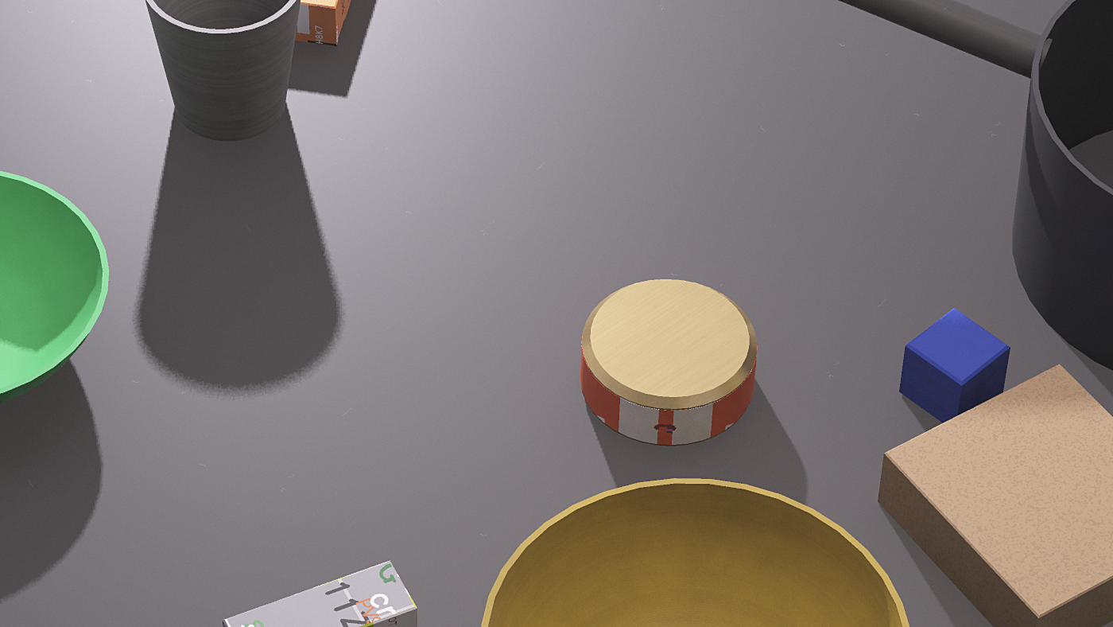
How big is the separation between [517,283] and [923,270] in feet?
0.675

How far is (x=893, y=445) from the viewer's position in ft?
5.840

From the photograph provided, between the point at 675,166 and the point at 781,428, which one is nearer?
the point at 781,428

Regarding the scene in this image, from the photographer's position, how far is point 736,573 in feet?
5.539

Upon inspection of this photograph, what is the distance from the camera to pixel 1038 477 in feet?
5.640

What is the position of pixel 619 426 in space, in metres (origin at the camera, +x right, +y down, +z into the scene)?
(0.030, 0.055, 1.772)

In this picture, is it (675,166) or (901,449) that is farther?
(675,166)

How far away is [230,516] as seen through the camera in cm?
174.1

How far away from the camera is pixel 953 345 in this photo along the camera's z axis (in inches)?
69.93

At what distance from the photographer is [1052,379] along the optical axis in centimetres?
176.1

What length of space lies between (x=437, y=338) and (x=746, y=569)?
0.738 ft

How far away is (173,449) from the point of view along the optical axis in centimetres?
176.9

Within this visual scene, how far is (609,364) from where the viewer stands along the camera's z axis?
5.789 ft

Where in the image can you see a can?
(668, 362)

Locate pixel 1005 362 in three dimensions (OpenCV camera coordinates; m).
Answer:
(0.217, 0.024, 1.784)

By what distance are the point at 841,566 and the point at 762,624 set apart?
51 mm
